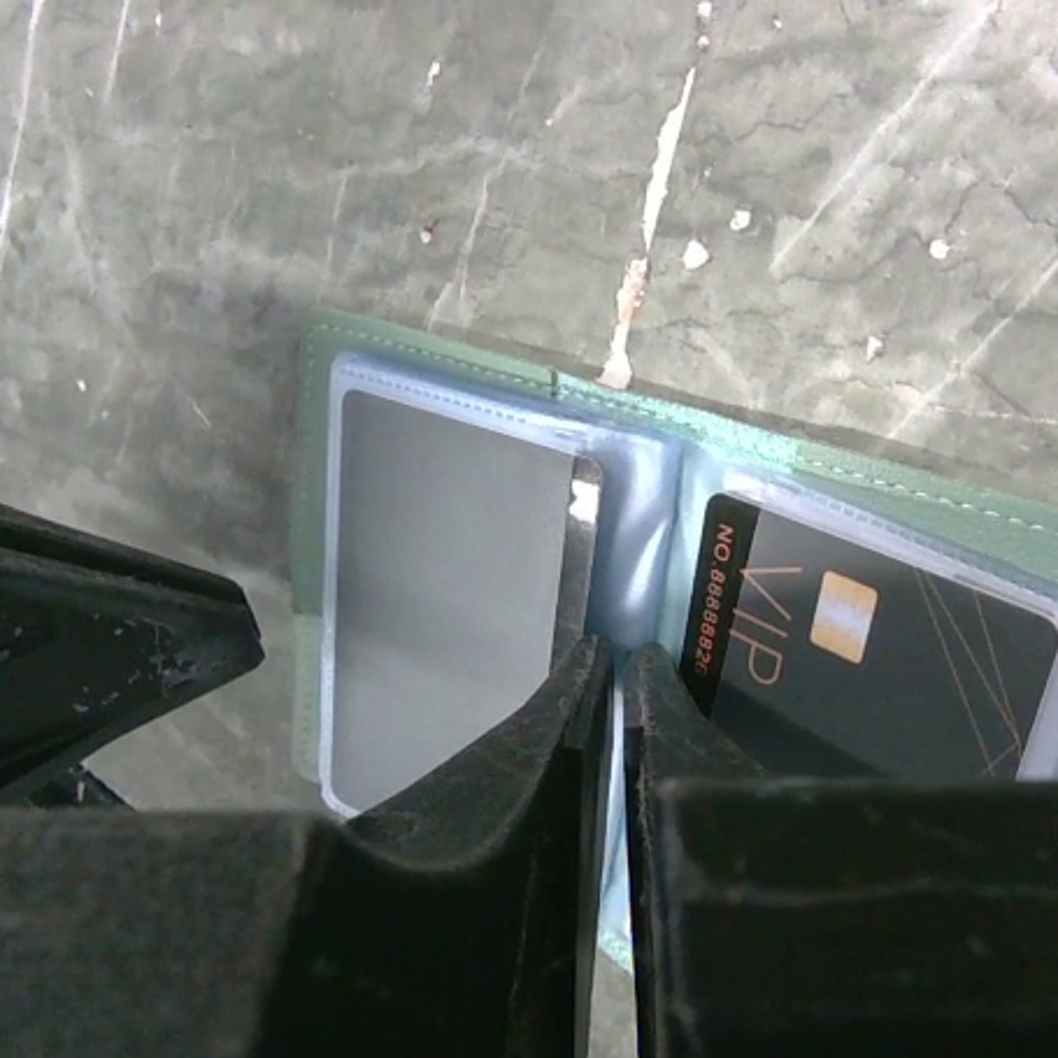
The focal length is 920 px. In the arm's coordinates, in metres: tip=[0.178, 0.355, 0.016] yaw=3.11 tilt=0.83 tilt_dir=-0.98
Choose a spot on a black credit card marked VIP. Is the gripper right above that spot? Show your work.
Black credit card marked VIP: pixel (894, 663)
Spot straight below the gripper: (655, 644)
Error right in the picture ≈ 0.042 m
Error up in the picture ≈ 0.006 m (as if seen from straight overhead; perspective puts the point's pixel below the landing spot)
Picture right, in the arm's axes = (cos(yaw), sin(yaw)) = (cos(3.11), sin(3.11)) = (-1.000, 0.032)
Picture up, in the arm's axes = (-sin(yaw), cos(yaw)) = (-0.032, -1.000)
Move = error right × picture right + error up × picture up = 0.042 × (-1.000, 0.032) + 0.006 × (-0.032, -1.000) = (-0.042, -0.005) m
New position = tip + move = (0.178, 0.355) + (-0.042, -0.005) = (0.136, 0.350) m
Distance to move = √((-0.042)² + (-0.005)²) = 0.042 m
Lined up (within 0.02 m)? 0.042 ≥ 0.02, so no
